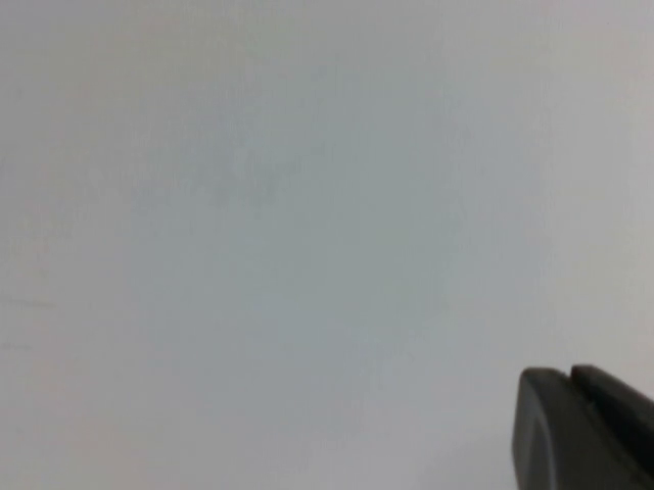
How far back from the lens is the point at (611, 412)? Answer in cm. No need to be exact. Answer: 9 centimetres
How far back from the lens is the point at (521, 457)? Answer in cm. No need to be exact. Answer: 11 centimetres
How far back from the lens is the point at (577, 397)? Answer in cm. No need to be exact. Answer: 10 centimetres
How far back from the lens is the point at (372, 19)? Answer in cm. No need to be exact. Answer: 28 centimetres
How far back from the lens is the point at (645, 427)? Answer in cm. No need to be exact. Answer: 9 centimetres
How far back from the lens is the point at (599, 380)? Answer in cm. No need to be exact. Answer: 10 centimetres
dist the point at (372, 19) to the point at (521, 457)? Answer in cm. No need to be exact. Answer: 23 centimetres
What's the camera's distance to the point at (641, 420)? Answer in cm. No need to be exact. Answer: 9 centimetres
